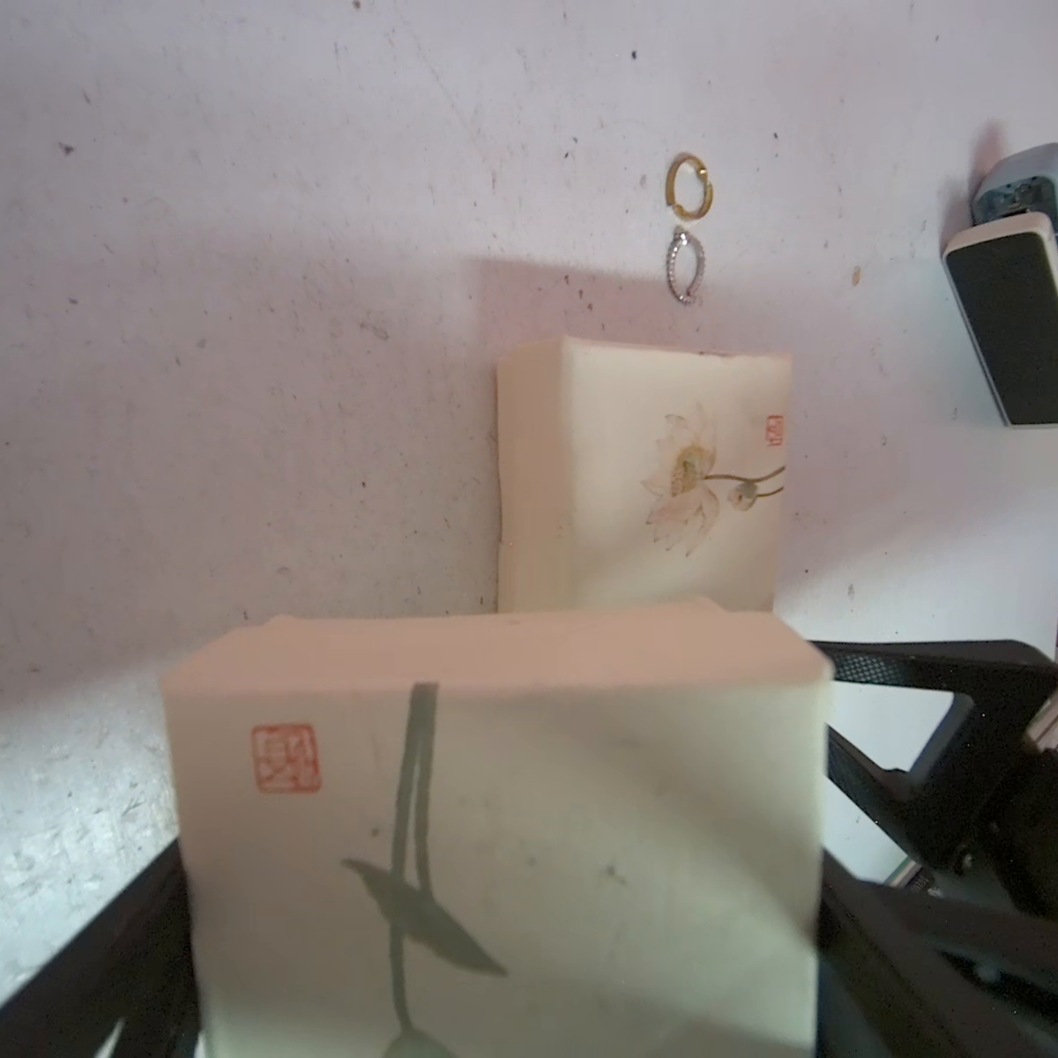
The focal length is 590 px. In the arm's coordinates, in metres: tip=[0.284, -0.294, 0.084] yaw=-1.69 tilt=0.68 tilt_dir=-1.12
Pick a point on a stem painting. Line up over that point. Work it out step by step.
Stem painting: pixel (408, 897)
Spot straight below the gripper: (487, 855)
Gap right in the image: about -0.019 m
Gap up in the image: about 0.010 m (measured parallel to the ground, though from here the point appears below the landing spot)
Image right, in the arm's axes = (cos(yaw), sin(yaw)) = (cos(-1.69), sin(-1.69)) = (-0.119, -0.993)
Image up, in the arm's axes = (-sin(yaw), cos(yaw)) = (0.993, -0.119)
Move = gap right * image right + gap up * image up = -0.019 * (-0.119, -0.993) + 0.010 * (0.993, -0.119) = (0.012, 0.018) m
Goal = tip + move = (0.284, -0.294) + (0.012, 0.018) = (0.296, -0.276) m
Length of the move = sqrt(0.012^2 + 0.018^2) = 0.022 m
Lined up already (within 0.02 m)? 0.022 >= 0.02, so no
